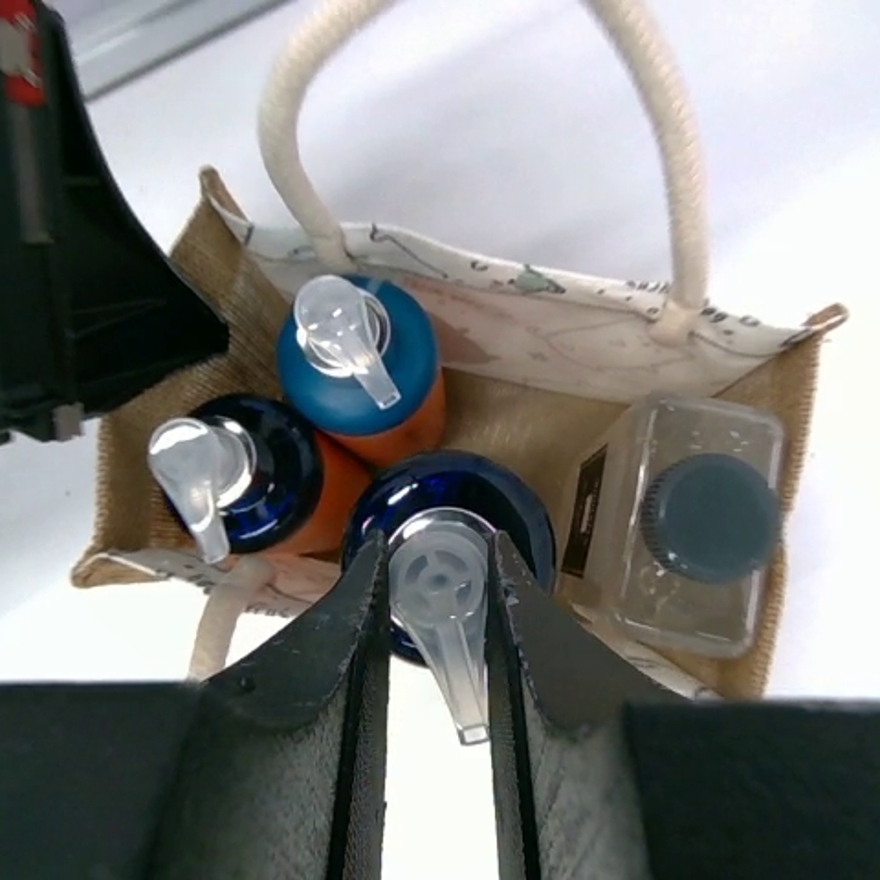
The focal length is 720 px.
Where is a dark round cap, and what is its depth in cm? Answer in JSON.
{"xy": [710, 517], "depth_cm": 19.0}
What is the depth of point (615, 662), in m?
0.084
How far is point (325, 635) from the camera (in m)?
0.091
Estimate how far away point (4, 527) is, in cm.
37.5
